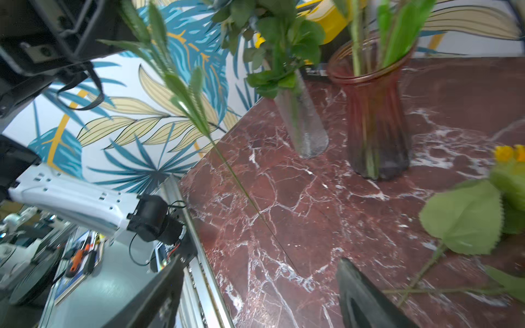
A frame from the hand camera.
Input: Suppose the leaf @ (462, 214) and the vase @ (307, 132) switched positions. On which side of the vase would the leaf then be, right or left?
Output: Left
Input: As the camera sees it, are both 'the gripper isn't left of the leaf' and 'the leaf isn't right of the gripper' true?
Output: No
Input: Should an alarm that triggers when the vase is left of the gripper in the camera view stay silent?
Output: Yes
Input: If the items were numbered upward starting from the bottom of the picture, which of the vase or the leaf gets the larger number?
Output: The vase
